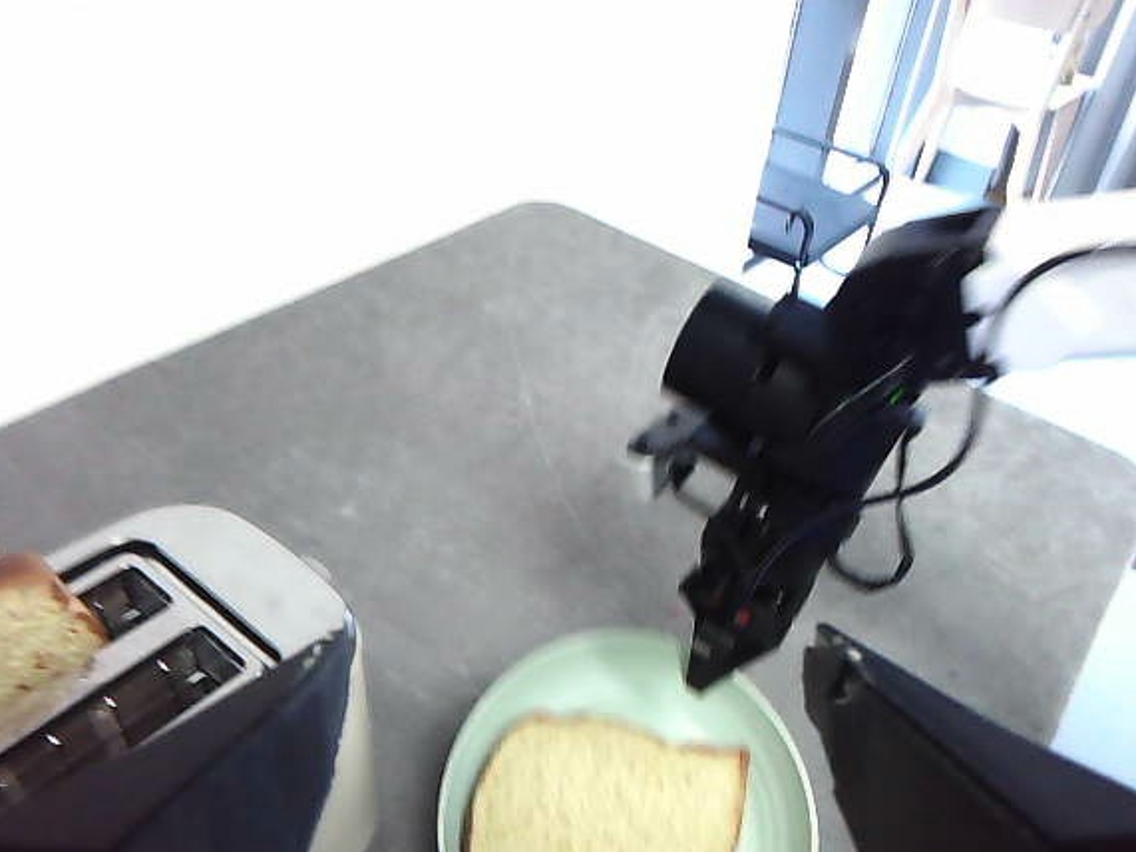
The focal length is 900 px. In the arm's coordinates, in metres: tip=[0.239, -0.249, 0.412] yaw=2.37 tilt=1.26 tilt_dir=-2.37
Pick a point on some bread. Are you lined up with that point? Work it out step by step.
Bread: pixel (607, 829)
Where the gripper would land if lowered straight down: below the picture
Offset right in the picture ≈ 0.041 m
Offset up in the picture ≈ 0.188 m
Picture right, in the arm's axes = (cos(yaw), sin(yaw)) = (cos(2.37), sin(2.37)) = (-0.717, 0.697)
Picture up, in the arm's axes = (-sin(yaw), cos(yaw)) = (-0.697, -0.717)
Move = offset right × picture right + offset up × picture up = 0.041 × (-0.717, 0.697) + 0.188 × (-0.697, -0.717) = (-0.160, -0.106) m
New position = tip + move = (0.239, -0.249) + (-0.160, -0.106) = (0.079, -0.355) m
Length of the move = √((-0.160)² + (-0.106)²) = 0.192 m
Lined up (within 0.02 m)? 0.192 ≥ 0.02, so no
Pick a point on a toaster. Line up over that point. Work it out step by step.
Toaster: pixel (227, 594)
Where the gripper would land if lowered straight down: below the picture
Offset right in the picture ≈ -0.149 m
Offset up in the picture ≈ 0.209 m
Picture right, in the arm's axes = (cos(yaw), sin(yaw)) = (cos(2.37), sin(2.37)) = (-0.717, 0.697)
Picture up, in the arm's axes = (-sin(yaw), cos(yaw)) = (-0.697, -0.717)
Move = offset right × picture right + offset up × picture up = -0.149 × (-0.717, 0.697) + 0.209 × (-0.697, -0.717) = (-0.039, -0.254) m
New position = tip + move = (0.239, -0.249) + (-0.039, -0.254) = (0.200, -0.503) m
Length of the move = √((-0.039)² + (-0.254)²) = 0.257 m
Lined up before the move (within 0.02 m)? 0.257 ≥ 0.02, so no
